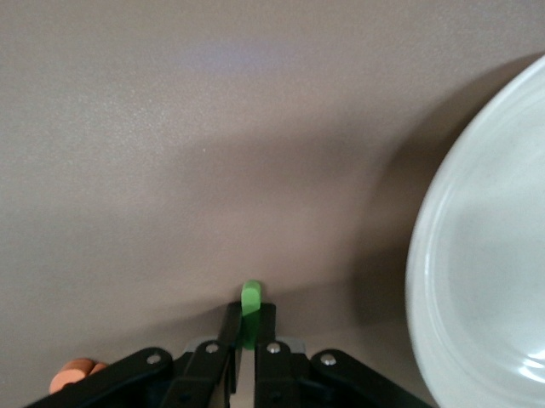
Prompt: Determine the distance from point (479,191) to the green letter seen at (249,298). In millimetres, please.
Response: approx. 111 mm

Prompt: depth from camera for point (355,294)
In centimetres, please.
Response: approx. 15.5 cm

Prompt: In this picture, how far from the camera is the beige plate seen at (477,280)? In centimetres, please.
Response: approx. 15.0 cm

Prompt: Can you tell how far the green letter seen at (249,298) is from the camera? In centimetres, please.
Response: approx. 14.9 cm

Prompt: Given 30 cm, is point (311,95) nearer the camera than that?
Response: yep

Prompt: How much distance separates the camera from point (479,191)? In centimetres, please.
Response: approx. 14.1 cm

